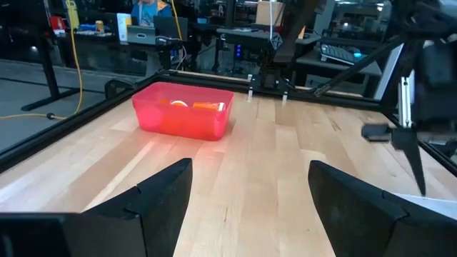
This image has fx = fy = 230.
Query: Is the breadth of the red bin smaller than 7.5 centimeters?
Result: no
